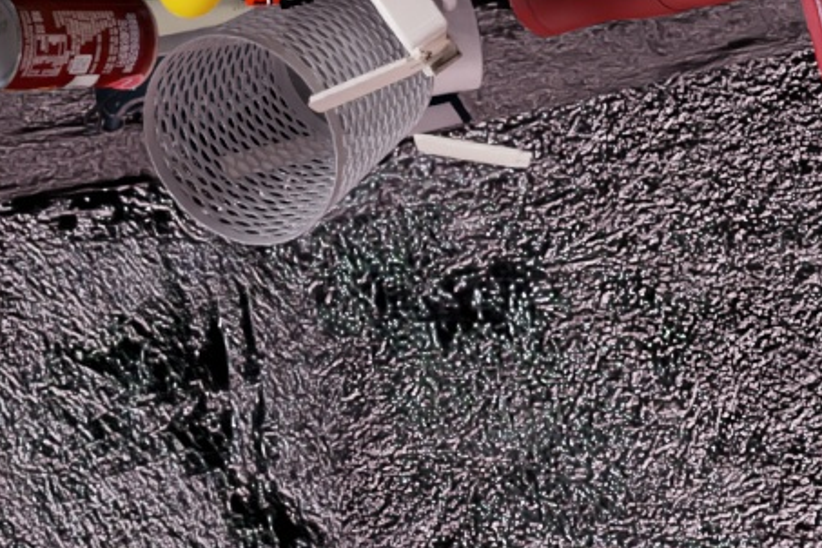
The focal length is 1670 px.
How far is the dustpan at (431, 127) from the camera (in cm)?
155.3
